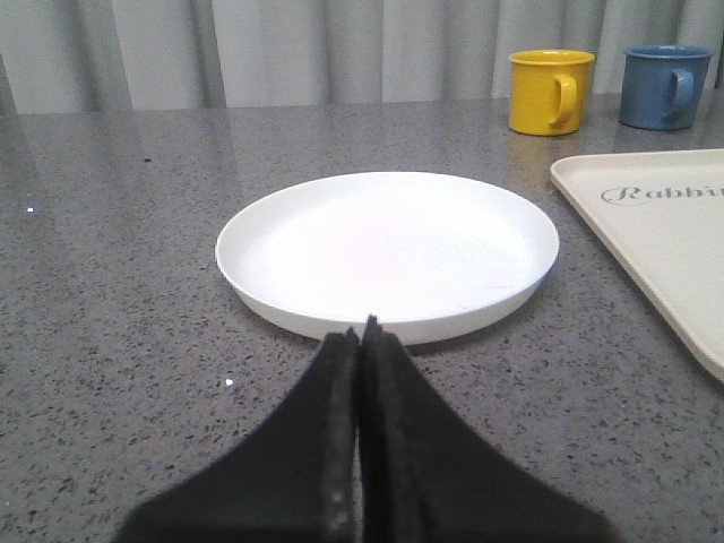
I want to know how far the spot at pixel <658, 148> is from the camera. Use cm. Around 48.8 cm
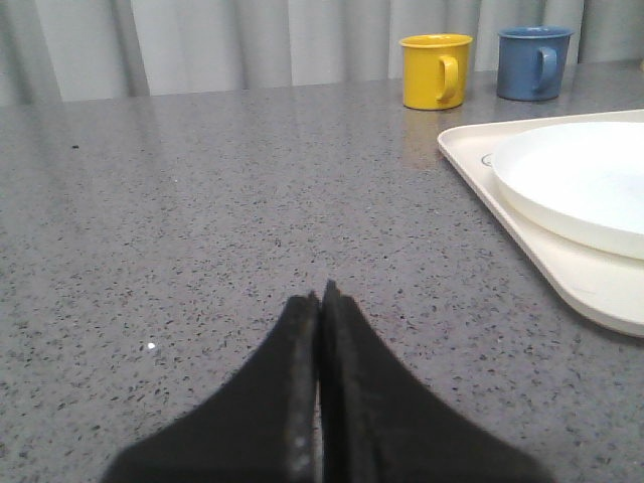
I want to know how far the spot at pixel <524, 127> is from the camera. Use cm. Around 44.5 cm
